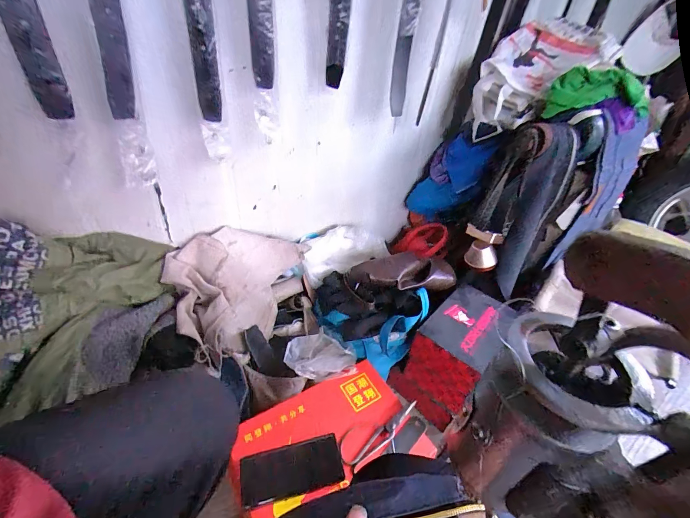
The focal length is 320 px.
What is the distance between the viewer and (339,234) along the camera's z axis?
2.533 ft

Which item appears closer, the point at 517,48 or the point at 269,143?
the point at 269,143

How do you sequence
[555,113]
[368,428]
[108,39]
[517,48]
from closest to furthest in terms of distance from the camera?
[108,39]
[368,428]
[555,113]
[517,48]

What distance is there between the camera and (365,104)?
0.651m

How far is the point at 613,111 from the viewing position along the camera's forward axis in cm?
58.6

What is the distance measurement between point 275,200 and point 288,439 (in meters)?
0.455

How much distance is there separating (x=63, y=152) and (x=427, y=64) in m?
0.589

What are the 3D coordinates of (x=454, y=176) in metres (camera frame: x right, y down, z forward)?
(0.273, -0.205, 0.796)

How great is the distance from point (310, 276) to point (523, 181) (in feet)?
1.541

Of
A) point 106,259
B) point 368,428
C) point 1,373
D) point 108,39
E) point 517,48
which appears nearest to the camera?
point 108,39

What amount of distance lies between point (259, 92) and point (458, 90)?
494mm

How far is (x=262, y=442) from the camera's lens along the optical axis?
0.525 m

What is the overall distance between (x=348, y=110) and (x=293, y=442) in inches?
24.74

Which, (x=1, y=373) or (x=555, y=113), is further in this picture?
(x=555, y=113)

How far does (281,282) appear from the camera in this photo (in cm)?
72.9

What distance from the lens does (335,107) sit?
2.054 feet

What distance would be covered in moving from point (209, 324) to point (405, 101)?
0.546 metres

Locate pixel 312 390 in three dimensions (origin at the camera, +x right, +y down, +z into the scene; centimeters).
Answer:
(-6.0, 24.6, 59.7)

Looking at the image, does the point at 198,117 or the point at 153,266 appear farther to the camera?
the point at 153,266

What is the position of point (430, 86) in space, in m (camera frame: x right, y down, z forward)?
(0.173, -0.350, 0.648)

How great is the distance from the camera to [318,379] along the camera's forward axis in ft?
2.004

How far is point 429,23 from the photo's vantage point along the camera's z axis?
1.770 feet

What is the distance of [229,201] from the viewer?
2.054 feet
